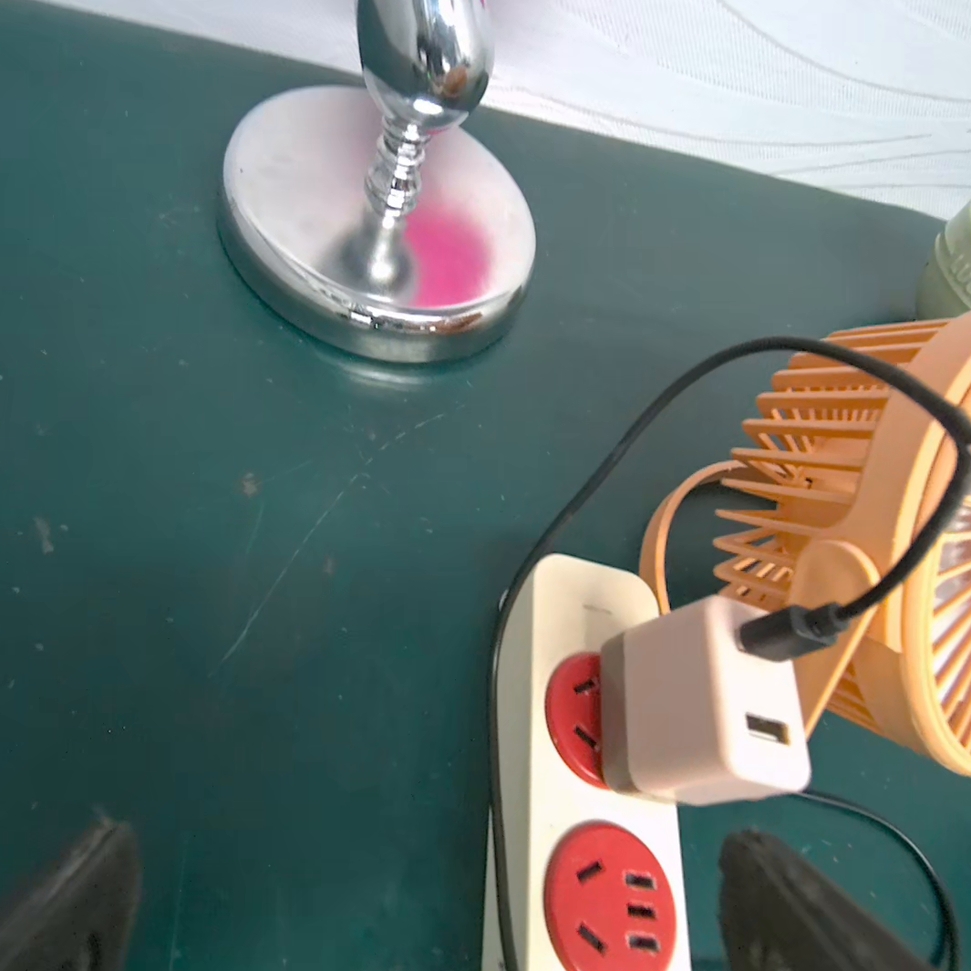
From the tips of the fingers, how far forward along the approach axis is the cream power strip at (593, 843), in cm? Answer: Roughly 4.3 cm.
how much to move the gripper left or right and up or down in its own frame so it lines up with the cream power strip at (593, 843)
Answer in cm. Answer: It's 4.2 cm right and 5.4 cm down.
